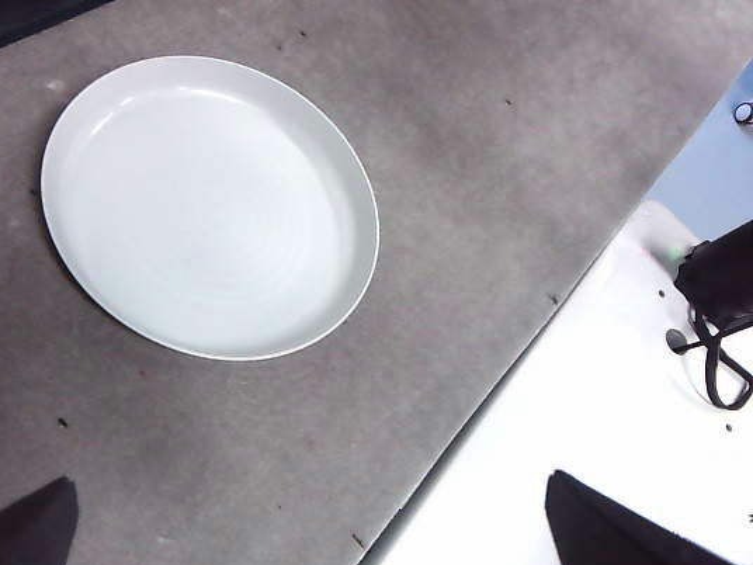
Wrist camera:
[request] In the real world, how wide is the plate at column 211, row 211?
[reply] 187 millimetres
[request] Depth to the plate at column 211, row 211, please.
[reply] 363 millimetres
